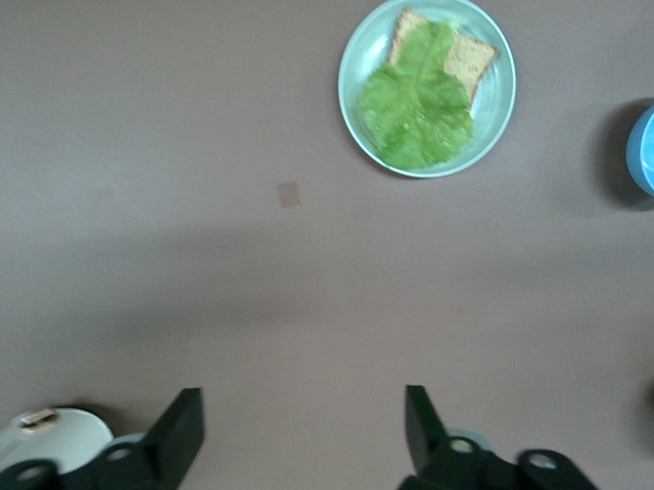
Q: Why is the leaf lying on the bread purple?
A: It isn't purple; it's green.
Q: Looking at this photo, is the pale green plate at column 500, row 111 or point column 410, row 406 farther from where the picture was taken?
A: pale green plate at column 500, row 111
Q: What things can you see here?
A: A plate, bread, lettuce, a blue round object, a white round object, black gripper fingers and a gray surface.
Q: Please give distance of point column 380, row 187 from the pale green plate at column 500, row 111. [inches] Digits only.
A: 6.4
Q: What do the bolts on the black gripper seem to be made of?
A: Metal, by the look of them.
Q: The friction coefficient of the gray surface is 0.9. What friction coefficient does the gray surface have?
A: 0.9
